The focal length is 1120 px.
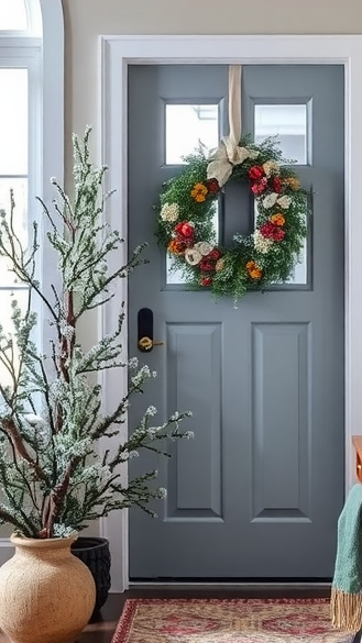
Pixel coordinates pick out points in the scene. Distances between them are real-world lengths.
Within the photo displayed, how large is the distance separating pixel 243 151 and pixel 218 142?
0.54ft

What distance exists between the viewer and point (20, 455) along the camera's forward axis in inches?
153

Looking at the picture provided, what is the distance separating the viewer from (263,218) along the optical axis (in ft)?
14.0

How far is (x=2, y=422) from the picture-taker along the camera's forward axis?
380cm

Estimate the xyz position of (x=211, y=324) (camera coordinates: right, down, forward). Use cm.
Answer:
(12, 1, 443)

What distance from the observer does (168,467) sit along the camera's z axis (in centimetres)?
447

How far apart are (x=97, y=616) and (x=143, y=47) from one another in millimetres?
2131

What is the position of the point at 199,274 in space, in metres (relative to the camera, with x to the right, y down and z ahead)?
(0.07, -0.18, 4.31)

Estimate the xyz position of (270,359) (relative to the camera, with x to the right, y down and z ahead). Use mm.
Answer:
(354, 152, 4427)

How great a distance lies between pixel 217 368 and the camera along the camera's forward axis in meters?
4.45

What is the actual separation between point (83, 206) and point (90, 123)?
0.47m

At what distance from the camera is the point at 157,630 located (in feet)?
12.8

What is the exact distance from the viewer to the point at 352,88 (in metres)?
4.25

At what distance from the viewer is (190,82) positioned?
4388mm

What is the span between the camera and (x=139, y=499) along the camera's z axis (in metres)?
4.01

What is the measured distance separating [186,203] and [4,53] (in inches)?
36.7

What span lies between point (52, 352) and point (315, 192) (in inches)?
47.3

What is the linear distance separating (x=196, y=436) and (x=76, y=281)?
0.95 metres
